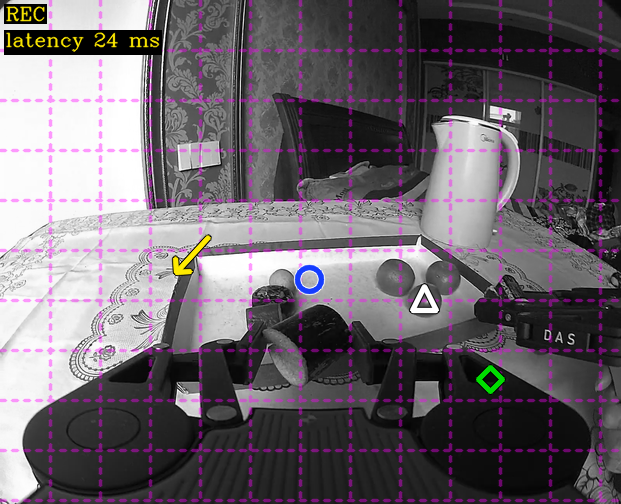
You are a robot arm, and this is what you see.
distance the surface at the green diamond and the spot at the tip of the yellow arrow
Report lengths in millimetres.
~358 millimeters
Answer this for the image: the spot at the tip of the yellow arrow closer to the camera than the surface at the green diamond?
No.
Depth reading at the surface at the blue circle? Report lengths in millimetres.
The depth is 339 millimeters.
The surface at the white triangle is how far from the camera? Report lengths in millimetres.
That's 264 millimeters.
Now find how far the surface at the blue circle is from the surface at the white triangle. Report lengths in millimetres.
135 millimeters
